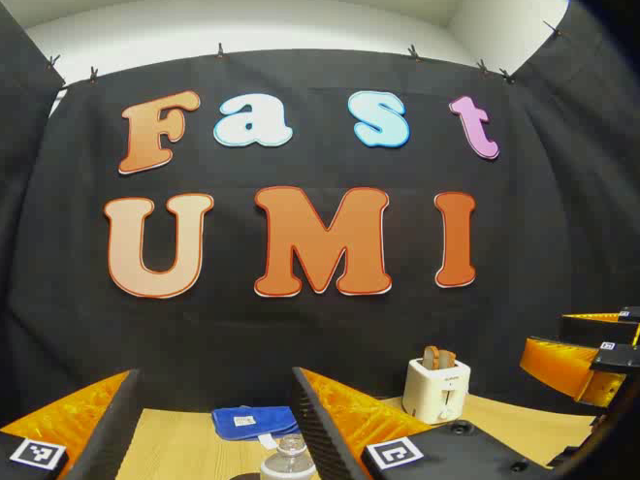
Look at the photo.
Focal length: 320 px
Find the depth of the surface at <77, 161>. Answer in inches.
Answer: roughly 28 inches
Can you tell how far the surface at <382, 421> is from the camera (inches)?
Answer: roughly 4 inches
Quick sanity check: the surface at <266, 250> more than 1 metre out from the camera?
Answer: no
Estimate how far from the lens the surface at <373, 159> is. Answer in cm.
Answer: roughly 86 centimetres
